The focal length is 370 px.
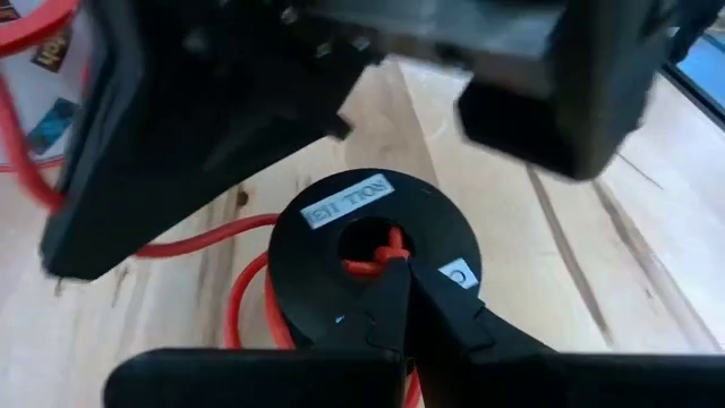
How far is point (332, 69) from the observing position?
0.308ft

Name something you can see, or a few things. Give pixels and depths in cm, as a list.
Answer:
- black round reel (340,209): 11.7 cm

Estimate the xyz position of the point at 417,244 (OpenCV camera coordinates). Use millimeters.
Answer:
(16, 11, 110)

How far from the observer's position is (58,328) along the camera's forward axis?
0.368 feet

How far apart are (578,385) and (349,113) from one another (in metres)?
0.15

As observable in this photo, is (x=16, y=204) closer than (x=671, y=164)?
Yes

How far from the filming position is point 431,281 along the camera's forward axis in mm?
81

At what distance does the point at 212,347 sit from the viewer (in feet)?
0.38

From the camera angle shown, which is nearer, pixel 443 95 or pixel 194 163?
pixel 194 163

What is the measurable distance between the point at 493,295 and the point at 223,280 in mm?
92

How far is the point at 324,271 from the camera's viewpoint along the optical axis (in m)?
0.10

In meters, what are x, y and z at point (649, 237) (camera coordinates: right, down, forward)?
(0.111, 0.012, 0.142)

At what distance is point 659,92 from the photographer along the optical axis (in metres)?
0.19

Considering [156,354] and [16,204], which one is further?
[16,204]

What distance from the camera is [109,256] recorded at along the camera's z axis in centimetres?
9.2

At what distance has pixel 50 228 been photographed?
88 mm

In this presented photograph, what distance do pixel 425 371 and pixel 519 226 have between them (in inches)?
3.23

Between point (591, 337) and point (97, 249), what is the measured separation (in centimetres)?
14.7
